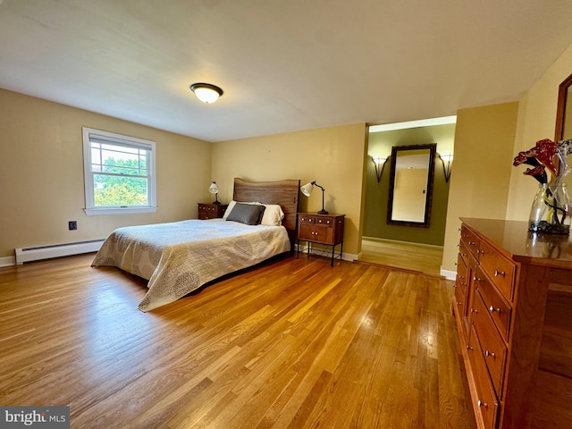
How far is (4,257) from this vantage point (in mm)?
2889

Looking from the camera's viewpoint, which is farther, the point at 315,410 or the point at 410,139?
the point at 410,139

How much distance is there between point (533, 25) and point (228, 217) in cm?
398

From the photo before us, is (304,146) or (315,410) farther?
(304,146)

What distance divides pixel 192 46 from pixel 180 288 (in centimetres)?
219

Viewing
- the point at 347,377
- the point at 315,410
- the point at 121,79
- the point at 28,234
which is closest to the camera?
the point at 315,410

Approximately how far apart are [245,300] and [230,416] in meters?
1.18

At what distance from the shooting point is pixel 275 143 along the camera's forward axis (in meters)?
4.39

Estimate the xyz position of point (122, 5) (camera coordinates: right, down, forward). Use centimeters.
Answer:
(-107, -136, 145)

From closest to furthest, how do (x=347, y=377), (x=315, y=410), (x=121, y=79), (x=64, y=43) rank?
1. (x=315, y=410)
2. (x=347, y=377)
3. (x=64, y=43)
4. (x=121, y=79)

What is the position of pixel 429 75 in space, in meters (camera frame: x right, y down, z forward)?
(1.38, -1.33, 2.13)

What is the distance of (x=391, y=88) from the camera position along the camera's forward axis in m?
2.42

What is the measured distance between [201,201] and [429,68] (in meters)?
4.78

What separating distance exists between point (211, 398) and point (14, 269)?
3.45 m

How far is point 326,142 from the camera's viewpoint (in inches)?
152

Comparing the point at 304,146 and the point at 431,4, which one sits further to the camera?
the point at 304,146

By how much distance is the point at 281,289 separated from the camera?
8.34 feet

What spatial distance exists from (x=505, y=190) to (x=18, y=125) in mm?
6211

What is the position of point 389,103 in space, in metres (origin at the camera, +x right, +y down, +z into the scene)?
(1.29, -1.39, 2.78)

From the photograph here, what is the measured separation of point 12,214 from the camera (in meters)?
2.93

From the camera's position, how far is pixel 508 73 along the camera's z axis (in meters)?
2.04

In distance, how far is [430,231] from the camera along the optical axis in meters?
4.63

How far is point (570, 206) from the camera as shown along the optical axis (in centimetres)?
120
